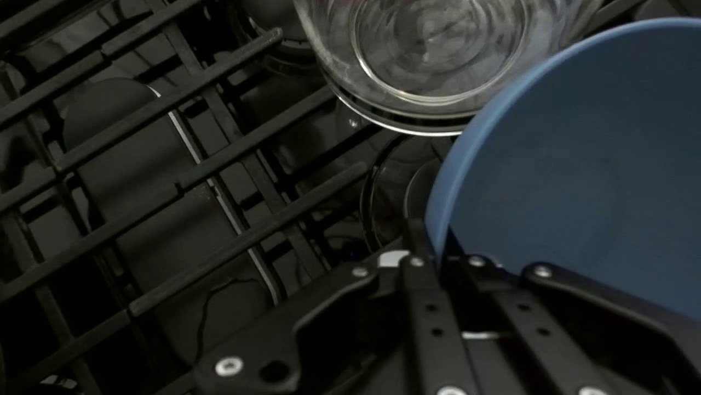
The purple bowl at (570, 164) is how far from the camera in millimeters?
196
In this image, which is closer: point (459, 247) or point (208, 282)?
point (459, 247)
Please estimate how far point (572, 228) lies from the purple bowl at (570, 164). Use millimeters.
35
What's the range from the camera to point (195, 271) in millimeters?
233
